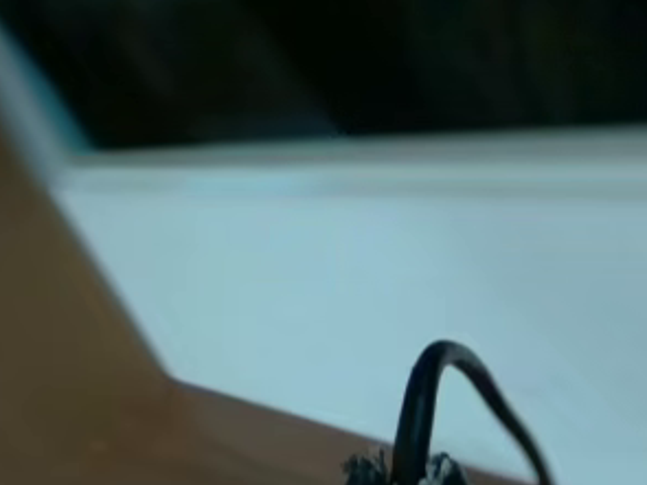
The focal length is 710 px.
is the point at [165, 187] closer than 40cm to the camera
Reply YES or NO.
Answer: NO
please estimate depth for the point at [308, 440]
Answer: 92.2cm
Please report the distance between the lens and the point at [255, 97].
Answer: 74.8cm
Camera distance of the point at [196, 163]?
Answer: 80.5cm
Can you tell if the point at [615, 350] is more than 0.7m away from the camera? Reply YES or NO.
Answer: NO
